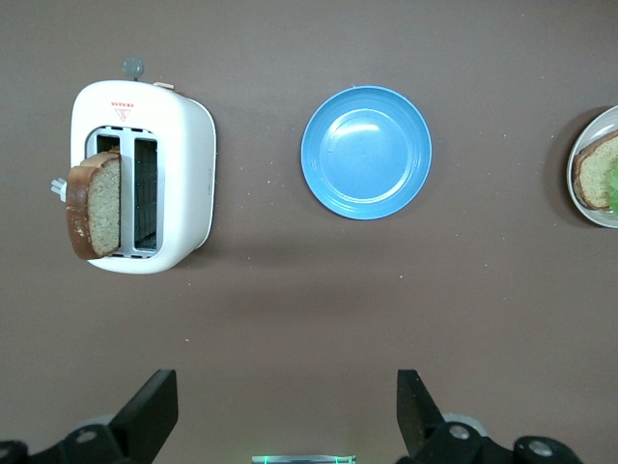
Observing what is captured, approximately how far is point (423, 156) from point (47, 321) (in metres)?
0.67

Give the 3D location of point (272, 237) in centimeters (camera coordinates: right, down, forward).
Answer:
(-6.4, 0.2, 61.2)

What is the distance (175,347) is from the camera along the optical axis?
646 millimetres

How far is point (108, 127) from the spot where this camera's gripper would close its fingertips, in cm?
37.8

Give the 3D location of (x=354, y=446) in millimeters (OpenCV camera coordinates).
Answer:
(80, 397, 704)

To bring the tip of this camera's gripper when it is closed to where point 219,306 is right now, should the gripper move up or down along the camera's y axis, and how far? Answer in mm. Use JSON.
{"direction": "down", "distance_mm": 57}

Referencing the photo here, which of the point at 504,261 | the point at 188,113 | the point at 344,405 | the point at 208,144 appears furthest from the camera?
the point at 344,405

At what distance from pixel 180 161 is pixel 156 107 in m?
0.06

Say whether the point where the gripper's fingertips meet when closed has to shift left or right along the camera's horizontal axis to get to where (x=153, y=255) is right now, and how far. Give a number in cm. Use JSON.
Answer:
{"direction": "left", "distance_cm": 18.0}

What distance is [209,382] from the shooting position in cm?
66.2

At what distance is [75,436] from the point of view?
10.2 centimetres

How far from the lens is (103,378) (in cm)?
65.2

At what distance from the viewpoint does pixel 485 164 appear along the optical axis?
23.72 inches

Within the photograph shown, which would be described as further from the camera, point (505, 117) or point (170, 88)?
point (505, 117)

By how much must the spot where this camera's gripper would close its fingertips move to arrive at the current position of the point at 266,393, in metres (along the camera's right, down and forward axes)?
(-0.073, 0.222, 0.507)

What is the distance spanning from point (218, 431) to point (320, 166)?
51.3 cm

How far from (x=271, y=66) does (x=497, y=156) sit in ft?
1.26

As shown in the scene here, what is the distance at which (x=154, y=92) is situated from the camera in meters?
0.41

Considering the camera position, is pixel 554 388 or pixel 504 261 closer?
pixel 504 261

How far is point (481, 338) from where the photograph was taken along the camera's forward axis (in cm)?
66.7

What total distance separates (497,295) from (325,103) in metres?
0.44

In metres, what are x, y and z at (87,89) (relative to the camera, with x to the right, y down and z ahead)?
(-0.246, -0.160, 0.406)

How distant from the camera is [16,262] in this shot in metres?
0.60

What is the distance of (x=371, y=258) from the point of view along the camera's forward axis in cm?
62.7

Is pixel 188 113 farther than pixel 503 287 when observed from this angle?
No

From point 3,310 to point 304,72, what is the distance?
2.056ft

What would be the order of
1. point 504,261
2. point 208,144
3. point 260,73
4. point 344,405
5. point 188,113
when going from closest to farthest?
point 188,113 → point 208,144 → point 260,73 → point 504,261 → point 344,405
